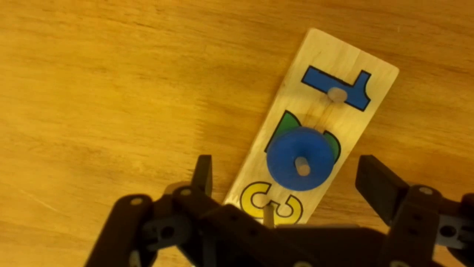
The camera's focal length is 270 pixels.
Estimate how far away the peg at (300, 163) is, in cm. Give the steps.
Physical size ≈ 1.1 cm
Edges: (298, 157), (305, 175)
Apparent size = √((305 − 298)² + (175 − 157)²) = 19 px
Depth = focal length × physical size ÷ apparent size = 270 × 1.1 ÷ 19 = 15.6 cm
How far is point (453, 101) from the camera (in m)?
0.158
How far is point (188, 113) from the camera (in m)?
0.173
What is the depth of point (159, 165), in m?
0.185
